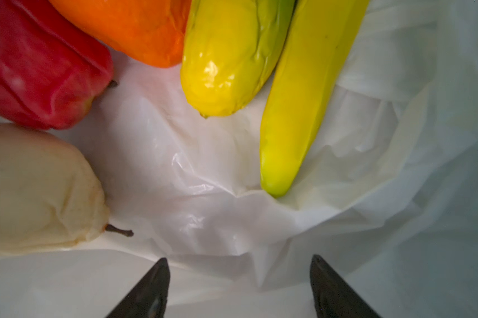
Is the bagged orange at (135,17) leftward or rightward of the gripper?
left
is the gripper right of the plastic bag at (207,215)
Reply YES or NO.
YES
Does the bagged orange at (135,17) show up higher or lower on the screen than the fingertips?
higher
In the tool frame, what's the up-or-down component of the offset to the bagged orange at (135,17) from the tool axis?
4.0 inches up
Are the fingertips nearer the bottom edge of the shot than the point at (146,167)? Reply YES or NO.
YES
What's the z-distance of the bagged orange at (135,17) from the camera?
about 3.0 inches
